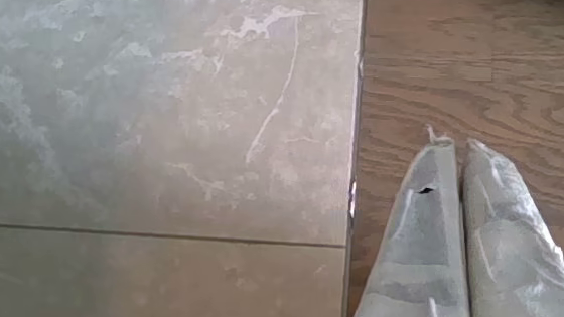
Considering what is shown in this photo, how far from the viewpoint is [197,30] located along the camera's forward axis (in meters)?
0.673

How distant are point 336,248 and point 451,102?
0.181 metres

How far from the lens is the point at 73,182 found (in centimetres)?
66.3

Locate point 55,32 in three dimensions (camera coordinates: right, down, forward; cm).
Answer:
(-21.7, -12.3, 69.7)

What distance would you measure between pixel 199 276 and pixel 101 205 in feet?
0.387

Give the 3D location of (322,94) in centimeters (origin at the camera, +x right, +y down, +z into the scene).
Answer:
(4.4, -6.2, 63.9)

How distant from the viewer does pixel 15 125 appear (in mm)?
685

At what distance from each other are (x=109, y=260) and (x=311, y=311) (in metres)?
0.198

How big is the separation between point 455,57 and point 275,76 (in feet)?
0.586

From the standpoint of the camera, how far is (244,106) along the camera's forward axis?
0.649 metres

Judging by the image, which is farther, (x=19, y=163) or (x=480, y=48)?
(x=19, y=163)

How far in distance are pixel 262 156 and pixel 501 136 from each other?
231 mm

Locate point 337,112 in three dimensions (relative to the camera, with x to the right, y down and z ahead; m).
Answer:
(0.059, -0.044, 0.633)

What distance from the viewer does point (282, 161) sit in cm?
63.2

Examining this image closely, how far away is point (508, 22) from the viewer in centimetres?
61.9

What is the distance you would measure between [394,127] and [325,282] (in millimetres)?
163

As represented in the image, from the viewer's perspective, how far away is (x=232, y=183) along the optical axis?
63.5cm

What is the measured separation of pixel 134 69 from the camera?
0.675 m

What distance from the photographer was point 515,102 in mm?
604
